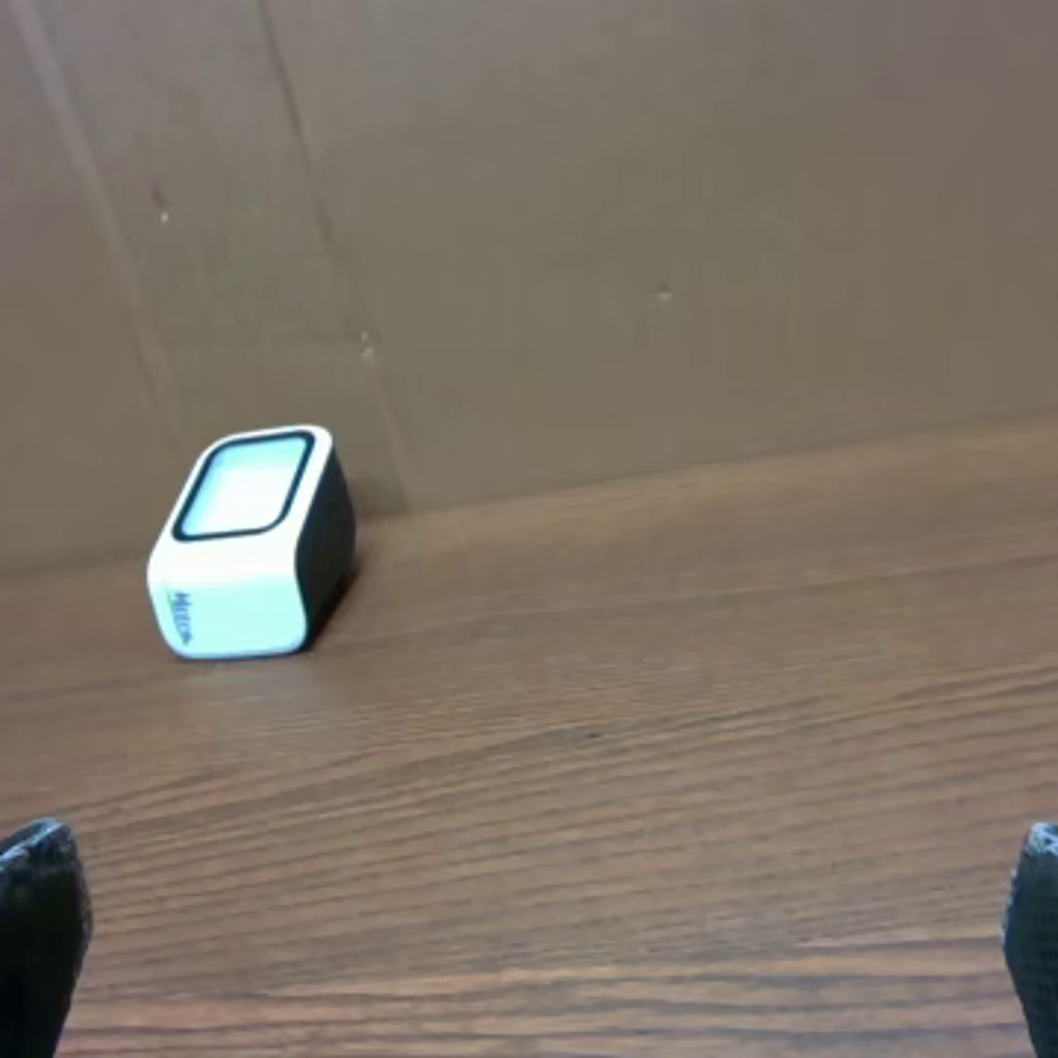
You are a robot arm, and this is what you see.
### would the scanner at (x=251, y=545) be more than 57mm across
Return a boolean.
True

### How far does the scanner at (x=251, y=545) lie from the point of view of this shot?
About 0.504m from the camera.

